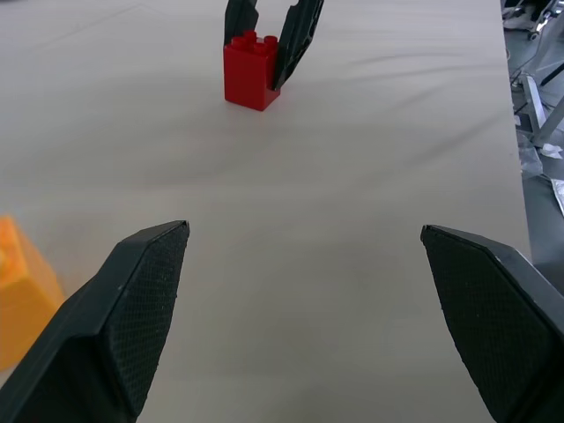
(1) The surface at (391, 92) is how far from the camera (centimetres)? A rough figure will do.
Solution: Close to 27 centimetres.
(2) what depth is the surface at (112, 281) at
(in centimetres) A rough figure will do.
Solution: It's about 6 centimetres away.
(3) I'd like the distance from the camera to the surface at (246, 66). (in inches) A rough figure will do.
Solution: It's about 9 inches away.
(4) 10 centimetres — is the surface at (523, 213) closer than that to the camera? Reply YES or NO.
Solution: NO
